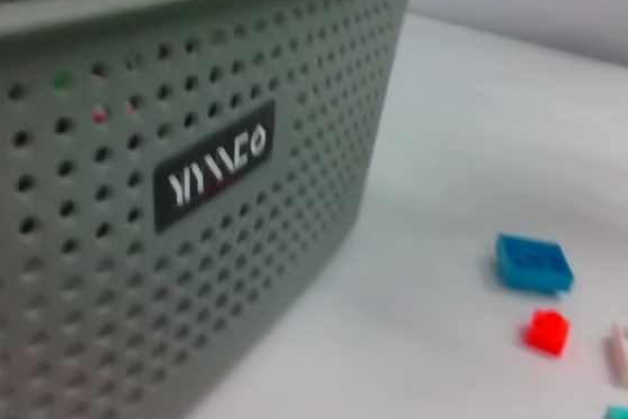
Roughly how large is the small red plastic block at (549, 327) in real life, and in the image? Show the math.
True size ≈ 1.8 cm
Opposite edges: (542, 349), (556, 311)
Size in the image = √((556 − 542)² + (349 − 311)²) = 40 px
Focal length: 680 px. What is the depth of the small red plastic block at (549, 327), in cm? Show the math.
Depth = focal length × true size / size in the image = 680 × 1.8 / 40 = 30.6 cm
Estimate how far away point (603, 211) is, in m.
0.428
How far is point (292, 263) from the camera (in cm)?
27.9
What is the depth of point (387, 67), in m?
0.312
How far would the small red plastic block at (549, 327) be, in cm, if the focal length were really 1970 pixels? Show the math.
Depth = focal length × true size / size in the image = 1970 × 1.8 / 40 = 88.7 cm
